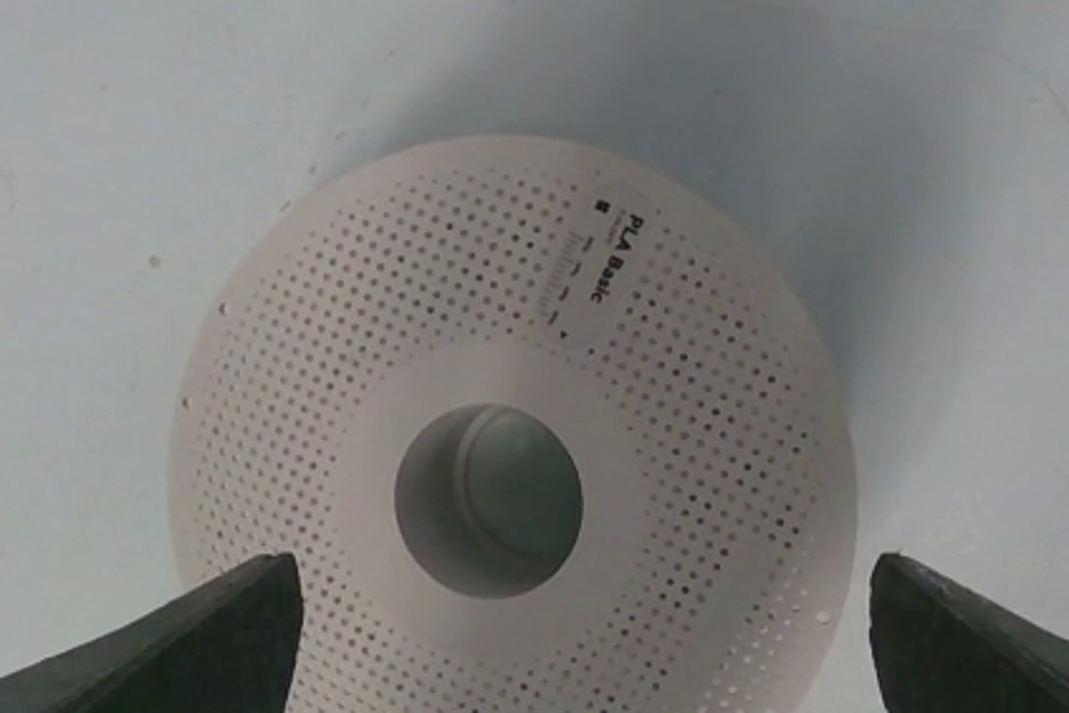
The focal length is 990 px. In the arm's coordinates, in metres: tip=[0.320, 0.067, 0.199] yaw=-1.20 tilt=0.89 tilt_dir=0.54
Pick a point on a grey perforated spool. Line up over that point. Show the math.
Grey perforated spool: pixel (537, 276)
Where the gripper would land: (676, 516)
Gap right in the picture ≈ -0.037 m
Gap up in the picture ≈ 0.064 m
Picture right, in the arm's axes = (cos(yaw), sin(yaw)) = (cos(-1.20), sin(-1.20)) = (0.362, -0.932)
Picture up, in the arm's axes = (-sin(yaw), cos(yaw)) = (0.932, 0.362)
Move = gap right × picture right + gap up × picture up = -0.037 × (0.362, -0.932) + 0.064 × (0.932, 0.362) = (0.046, 0.058) m
Target = tip + move = (0.320, 0.067) + (0.046, 0.058) = (0.366, 0.125) m
Length of the move = √(0.046² + 0.058²) = 0.074 m
Lined up already (within 0.02 m)? 0.074 ≥ 0.02, so no
